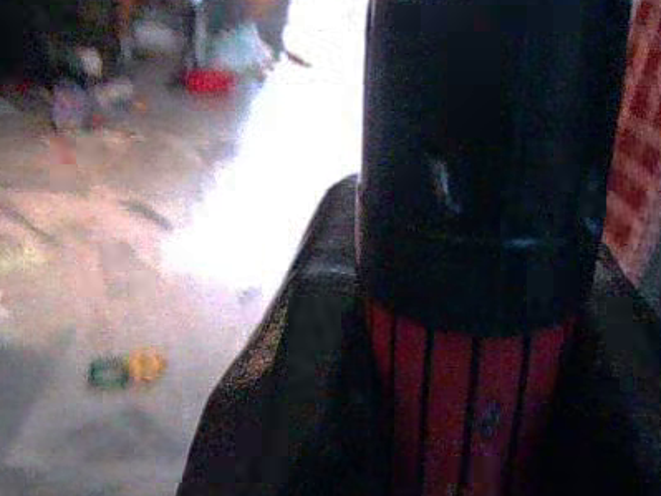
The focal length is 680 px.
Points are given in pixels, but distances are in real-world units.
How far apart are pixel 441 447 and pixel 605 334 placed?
20mm

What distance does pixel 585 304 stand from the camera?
2.79 inches

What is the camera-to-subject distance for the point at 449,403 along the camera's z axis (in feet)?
0.212

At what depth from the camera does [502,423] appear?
0.066 m

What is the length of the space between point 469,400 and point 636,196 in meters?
0.790

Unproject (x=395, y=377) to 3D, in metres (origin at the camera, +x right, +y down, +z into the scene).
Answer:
(0.006, 0.013, 0.066)

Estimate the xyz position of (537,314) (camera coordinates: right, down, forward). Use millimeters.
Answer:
(19, 6, 61)

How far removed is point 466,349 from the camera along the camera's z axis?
0.202 feet

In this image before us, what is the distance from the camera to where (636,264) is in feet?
2.541

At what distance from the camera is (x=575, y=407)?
6.6 centimetres

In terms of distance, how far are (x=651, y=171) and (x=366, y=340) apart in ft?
2.544

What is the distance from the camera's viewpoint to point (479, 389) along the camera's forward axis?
63mm

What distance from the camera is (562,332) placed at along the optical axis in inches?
2.54

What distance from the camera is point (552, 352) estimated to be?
0.064 m

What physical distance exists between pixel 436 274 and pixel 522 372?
0.013 meters

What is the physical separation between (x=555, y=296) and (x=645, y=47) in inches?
32.34

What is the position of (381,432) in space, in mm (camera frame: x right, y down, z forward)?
(5, 18, 66)
